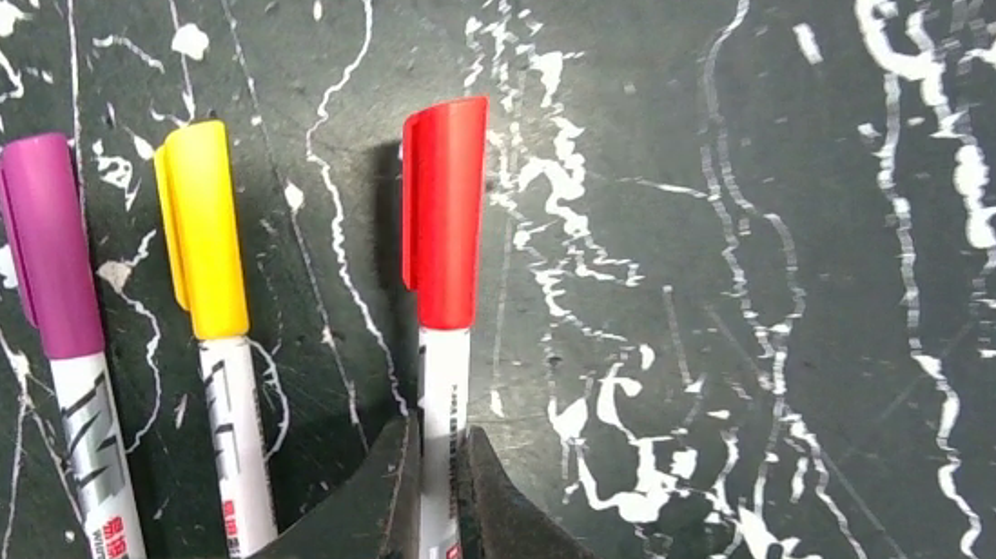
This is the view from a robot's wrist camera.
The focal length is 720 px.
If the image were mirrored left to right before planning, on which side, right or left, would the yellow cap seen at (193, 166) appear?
Right.
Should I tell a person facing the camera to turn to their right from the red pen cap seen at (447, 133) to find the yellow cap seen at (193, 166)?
Yes.
